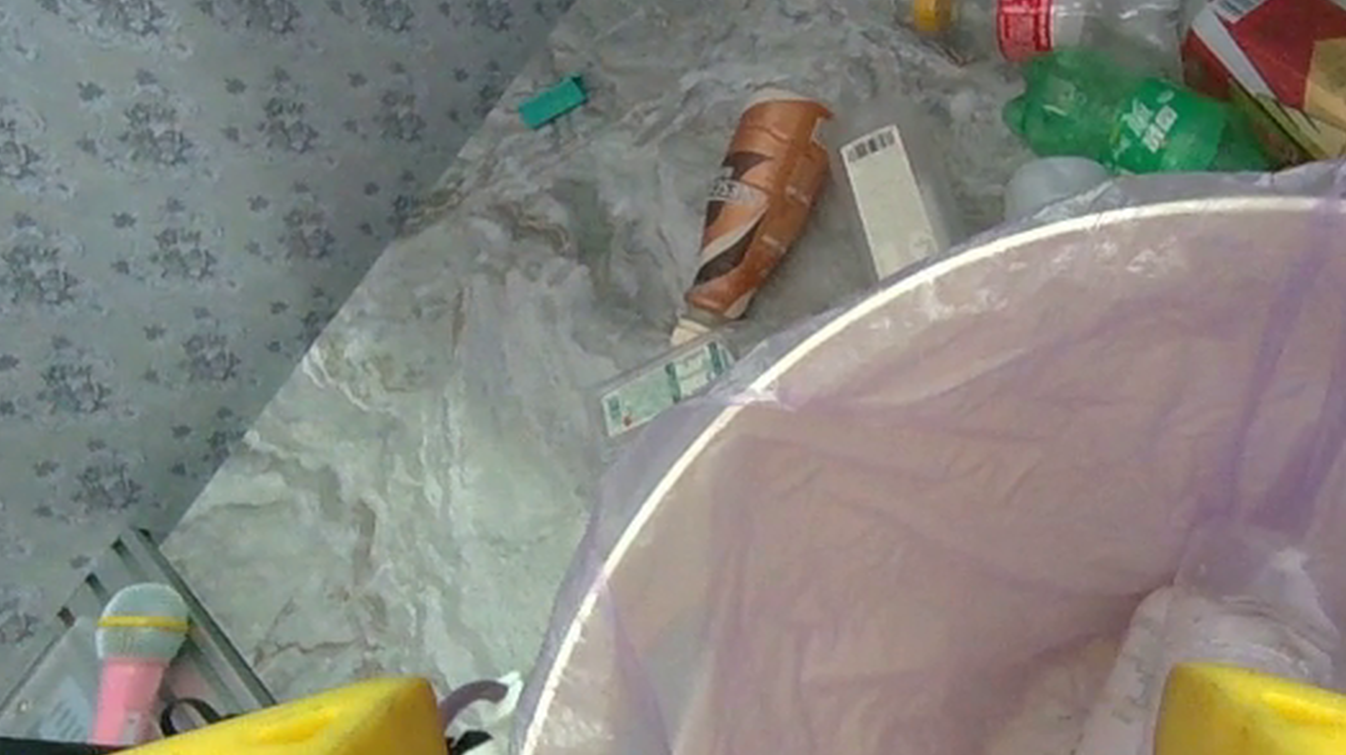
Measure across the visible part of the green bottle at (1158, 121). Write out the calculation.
True span ~ 12.0 cm
Edge pixels: (1024, 93), (1257, 142)
Span in the image = sqrt((1257 - 1024)**2 + (142 - 93)**2) = 238 px
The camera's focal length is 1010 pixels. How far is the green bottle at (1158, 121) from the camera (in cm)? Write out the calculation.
Distance = focal length * true span / span in the image = 1010 * 12.0 / 238 = 50.9 cm
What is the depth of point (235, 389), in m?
0.773
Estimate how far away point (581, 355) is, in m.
0.643
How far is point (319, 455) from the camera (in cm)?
70.0
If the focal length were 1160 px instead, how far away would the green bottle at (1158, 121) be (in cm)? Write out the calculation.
Distance = focal length * true span / span in the image = 1160 * 12.0 / 238 = 58.5 cm
